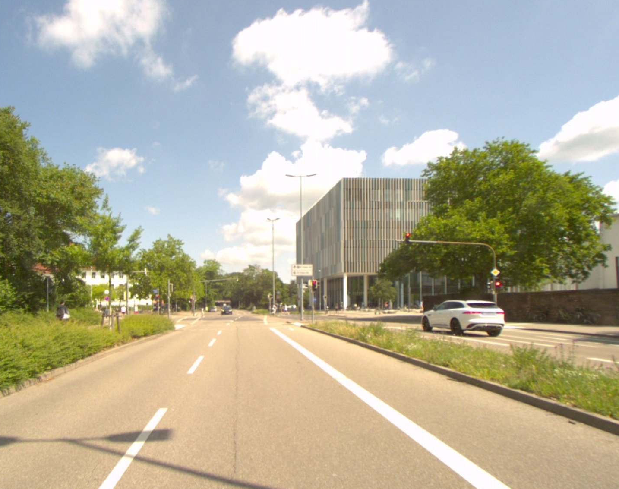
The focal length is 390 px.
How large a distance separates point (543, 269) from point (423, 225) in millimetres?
13139

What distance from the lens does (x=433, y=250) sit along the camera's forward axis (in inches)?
1394

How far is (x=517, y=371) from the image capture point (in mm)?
7798

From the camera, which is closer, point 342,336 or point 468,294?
point 342,336

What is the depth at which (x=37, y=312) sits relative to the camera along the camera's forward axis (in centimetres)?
1942

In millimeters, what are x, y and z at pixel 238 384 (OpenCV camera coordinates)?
(-1484, 2859, 7643)

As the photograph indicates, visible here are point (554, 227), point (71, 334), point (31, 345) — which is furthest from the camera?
point (554, 227)

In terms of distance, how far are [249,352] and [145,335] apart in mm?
7140

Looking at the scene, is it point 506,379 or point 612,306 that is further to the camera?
point 612,306

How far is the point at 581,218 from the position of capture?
113ft

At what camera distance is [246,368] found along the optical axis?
9.60 m

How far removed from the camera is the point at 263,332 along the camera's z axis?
830 inches

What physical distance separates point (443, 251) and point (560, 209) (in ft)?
27.2

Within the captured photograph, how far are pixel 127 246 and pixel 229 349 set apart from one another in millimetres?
5958

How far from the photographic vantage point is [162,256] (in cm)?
5727

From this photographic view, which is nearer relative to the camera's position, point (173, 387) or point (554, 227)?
point (173, 387)

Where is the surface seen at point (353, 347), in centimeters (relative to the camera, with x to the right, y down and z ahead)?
(140, 355, 1374)

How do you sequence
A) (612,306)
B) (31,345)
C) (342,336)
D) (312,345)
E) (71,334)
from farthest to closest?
1. (612,306)
2. (342,336)
3. (312,345)
4. (71,334)
5. (31,345)

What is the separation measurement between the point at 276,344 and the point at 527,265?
3567 centimetres

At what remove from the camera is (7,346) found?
665 cm

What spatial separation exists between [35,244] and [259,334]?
42.0 feet

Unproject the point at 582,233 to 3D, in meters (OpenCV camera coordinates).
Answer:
(19.56, -0.44, 34.49)

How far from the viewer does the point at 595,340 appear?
19968mm
